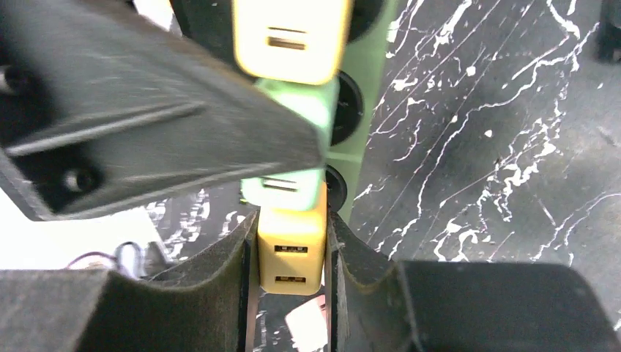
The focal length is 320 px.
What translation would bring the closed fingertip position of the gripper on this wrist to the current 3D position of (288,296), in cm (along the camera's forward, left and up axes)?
(21.7, 1.9, -11.8)

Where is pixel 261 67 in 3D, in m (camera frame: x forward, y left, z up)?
(0.084, 0.013, 0.030)

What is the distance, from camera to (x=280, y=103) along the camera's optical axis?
0.294ft

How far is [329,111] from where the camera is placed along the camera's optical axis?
3.66 inches

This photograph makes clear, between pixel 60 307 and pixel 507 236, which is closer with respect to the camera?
pixel 60 307

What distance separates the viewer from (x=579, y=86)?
0.193 m

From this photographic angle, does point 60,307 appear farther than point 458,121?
No

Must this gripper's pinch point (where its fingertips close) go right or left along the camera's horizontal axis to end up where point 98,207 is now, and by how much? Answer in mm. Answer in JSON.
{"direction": "left", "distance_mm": 55}

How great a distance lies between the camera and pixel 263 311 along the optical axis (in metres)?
0.387

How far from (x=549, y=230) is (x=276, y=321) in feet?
0.955

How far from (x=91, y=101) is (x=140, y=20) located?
26mm

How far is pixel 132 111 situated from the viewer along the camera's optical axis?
0.281 ft

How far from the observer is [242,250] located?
101mm

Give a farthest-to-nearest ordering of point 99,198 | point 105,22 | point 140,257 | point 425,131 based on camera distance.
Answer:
point 140,257 → point 425,131 → point 99,198 → point 105,22

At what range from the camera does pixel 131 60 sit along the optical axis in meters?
0.079

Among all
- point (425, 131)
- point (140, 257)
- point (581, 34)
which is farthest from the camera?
point (140, 257)

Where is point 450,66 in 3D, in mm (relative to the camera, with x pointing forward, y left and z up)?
(243, -107, 87)

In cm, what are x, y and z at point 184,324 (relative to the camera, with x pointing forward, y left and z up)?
(5.6, 2.3, -2.6)

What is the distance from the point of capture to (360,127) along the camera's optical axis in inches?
5.38

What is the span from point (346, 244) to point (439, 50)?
0.699 ft

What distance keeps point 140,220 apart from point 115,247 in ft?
0.611

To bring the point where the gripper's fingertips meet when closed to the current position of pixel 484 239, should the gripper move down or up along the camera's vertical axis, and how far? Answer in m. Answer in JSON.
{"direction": "down", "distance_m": 0.026}

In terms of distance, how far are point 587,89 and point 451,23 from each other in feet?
0.337

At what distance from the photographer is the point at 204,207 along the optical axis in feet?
1.554

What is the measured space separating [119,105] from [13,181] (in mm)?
33

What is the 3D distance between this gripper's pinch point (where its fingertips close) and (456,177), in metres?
0.150

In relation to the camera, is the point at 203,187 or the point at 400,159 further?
the point at 400,159
